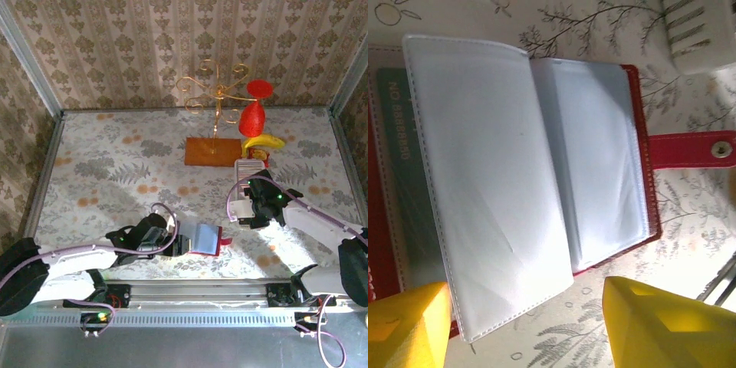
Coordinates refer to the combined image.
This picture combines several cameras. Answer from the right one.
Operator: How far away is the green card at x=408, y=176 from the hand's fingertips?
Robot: Approx. 2.2 in
